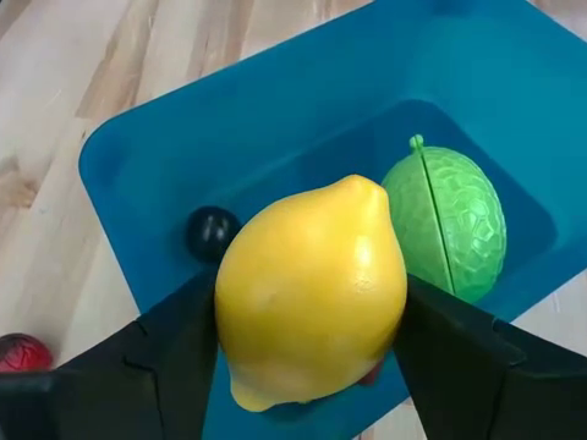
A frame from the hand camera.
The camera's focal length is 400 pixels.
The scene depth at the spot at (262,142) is 18.6 centimetres.
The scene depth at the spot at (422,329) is 8.7 centimetres.
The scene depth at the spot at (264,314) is 8.2 centimetres.
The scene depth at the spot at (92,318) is 17.1 centimetres.
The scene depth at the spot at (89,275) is 18.0 centimetres.
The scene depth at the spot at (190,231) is 16.8 centimetres.
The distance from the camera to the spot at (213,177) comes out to 18.6 centimetres.
